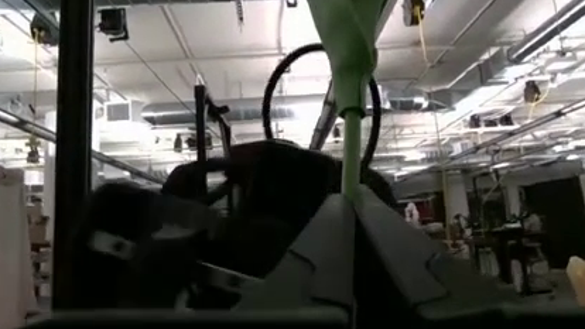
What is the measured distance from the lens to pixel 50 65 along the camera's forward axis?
4087mm

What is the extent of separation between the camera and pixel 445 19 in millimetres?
3924

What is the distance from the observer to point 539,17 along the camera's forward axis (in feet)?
13.093

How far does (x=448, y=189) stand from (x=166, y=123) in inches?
134.34

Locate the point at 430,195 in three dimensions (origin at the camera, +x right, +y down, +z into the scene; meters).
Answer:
(1.625, 0.361, 5.410)

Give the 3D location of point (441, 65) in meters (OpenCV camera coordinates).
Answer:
(1.583, -1.051, 4.798)

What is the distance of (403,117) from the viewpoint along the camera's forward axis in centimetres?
550.9

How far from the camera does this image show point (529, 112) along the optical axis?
5.306m

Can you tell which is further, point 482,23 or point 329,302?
point 482,23

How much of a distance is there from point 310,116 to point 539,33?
96.13 inches

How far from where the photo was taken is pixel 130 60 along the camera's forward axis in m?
4.374

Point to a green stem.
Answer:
(351,130)

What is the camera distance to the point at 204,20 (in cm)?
381.2

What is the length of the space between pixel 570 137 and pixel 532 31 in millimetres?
1754

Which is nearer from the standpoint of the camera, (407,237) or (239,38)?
(407,237)

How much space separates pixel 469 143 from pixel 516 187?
0.732 meters

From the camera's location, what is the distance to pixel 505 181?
17.590ft

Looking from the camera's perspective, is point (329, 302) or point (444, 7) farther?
point (444, 7)
